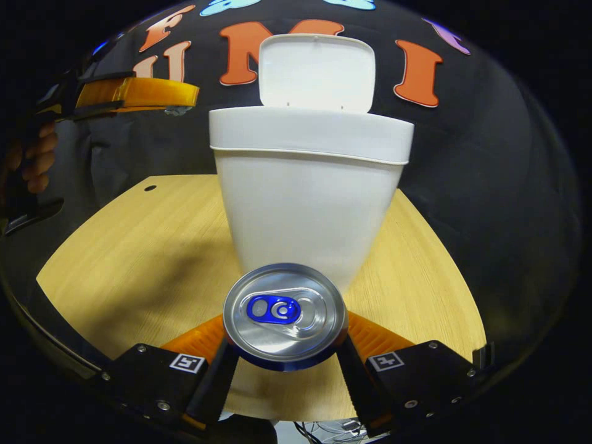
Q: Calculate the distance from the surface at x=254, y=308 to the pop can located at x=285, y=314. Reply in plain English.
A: roughly 18 millimeters
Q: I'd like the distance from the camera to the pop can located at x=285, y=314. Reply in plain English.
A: The camera is 95 millimeters from the pop can located at x=285, y=314.
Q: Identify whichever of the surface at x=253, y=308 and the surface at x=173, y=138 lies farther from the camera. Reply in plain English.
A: I think the surface at x=173, y=138.
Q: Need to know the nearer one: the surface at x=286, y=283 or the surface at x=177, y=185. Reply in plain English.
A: That's the surface at x=286, y=283.
